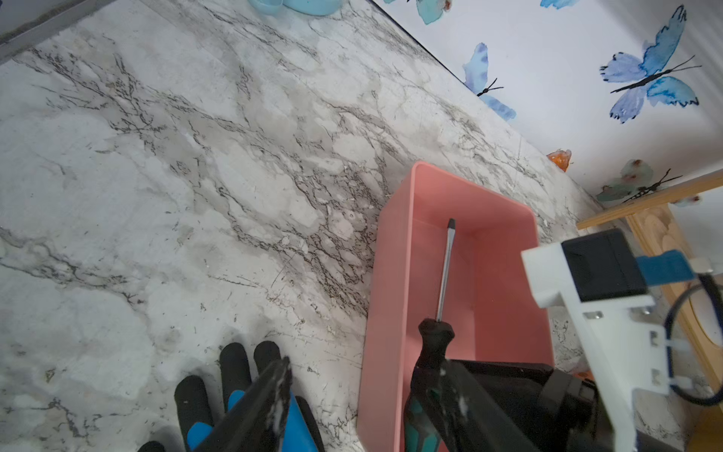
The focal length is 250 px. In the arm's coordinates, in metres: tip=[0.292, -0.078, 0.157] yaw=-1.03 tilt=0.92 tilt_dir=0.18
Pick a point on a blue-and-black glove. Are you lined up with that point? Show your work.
Blue-and-black glove: at (234, 376)
Where the gripper would land if it went straight down: (294, 353)
Gap right in the picture ≈ -0.044 m
Gap up in the picture ≈ -0.012 m
Picture right, in the arm's axes = (cos(yaw), sin(yaw)) = (cos(-1.03), sin(-1.03)) = (0.515, -0.857)
Picture up, in the arm's axes = (-sin(yaw), cos(yaw)) = (0.857, 0.515)
Move = gap right × picture right + gap up × picture up = -0.044 × (0.515, -0.857) + (-0.012) × (0.857, 0.515) = (-0.033, 0.032) m
New position = tip + move = (0.292, -0.078) + (-0.033, 0.032) = (0.259, -0.046) m
Distance to move = √((-0.033)² + 0.032²) = 0.046 m
Lined up (within 0.02 m)? 0.046 ≥ 0.02, so no
